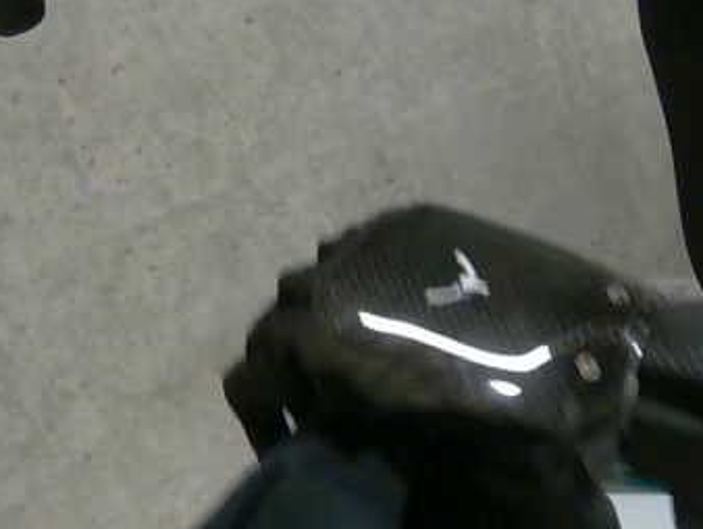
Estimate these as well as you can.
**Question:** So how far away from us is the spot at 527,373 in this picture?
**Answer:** roughly 16.0cm

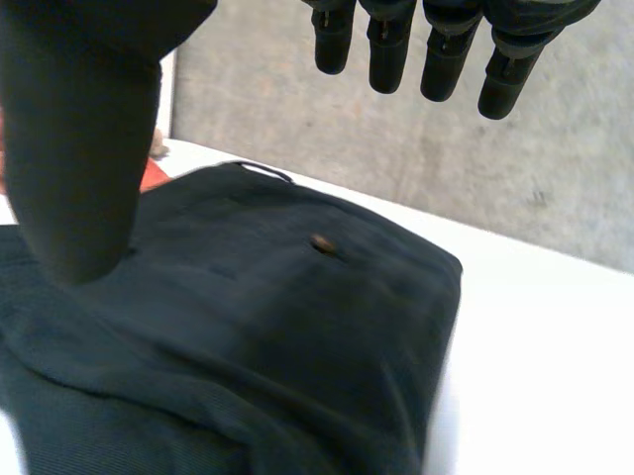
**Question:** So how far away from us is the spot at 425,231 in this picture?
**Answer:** roughly 55.0cm

